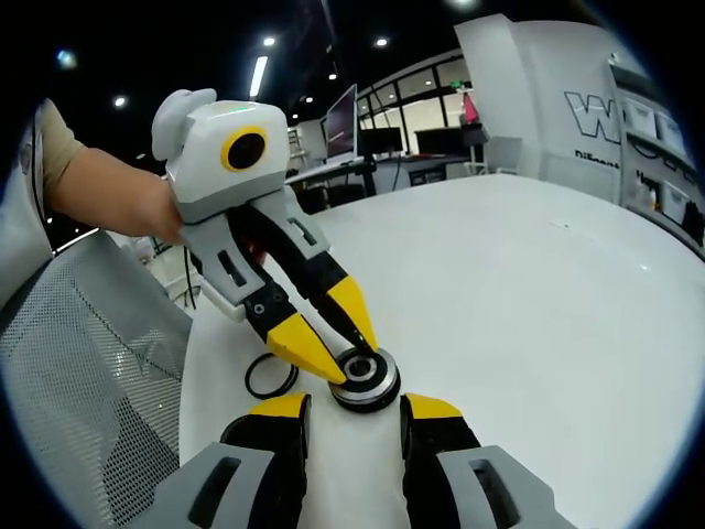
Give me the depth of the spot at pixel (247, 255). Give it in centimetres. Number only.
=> 12.6
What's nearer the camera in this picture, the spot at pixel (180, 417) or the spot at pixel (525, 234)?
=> spot at pixel (180, 417)
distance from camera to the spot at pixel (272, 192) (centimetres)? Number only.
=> 14.9
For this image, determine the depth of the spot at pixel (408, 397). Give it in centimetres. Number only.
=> 9.8
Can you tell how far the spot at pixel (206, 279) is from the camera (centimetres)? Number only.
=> 10.7
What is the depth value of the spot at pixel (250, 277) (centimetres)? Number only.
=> 11.7
